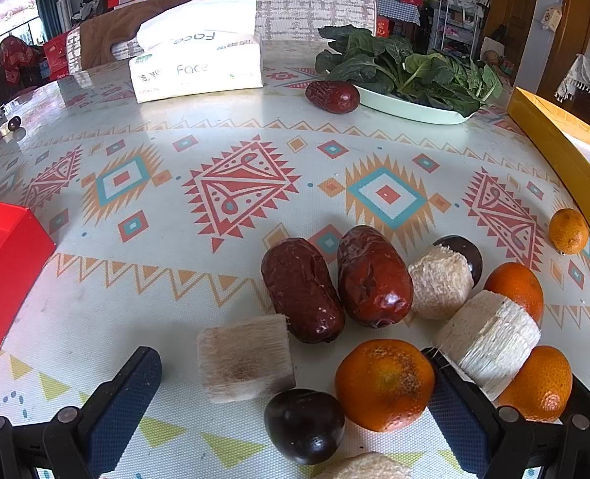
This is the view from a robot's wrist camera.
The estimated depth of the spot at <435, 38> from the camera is 2733 millimeters.
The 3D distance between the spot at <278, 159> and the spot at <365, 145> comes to 69 millimeters.
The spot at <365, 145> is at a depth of 217 millimeters.
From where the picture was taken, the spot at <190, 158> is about 203 millimeters away.
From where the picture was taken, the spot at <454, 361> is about 88 millimeters away.
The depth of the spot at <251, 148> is 209 millimeters.
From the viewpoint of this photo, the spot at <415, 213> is 170 millimeters away.
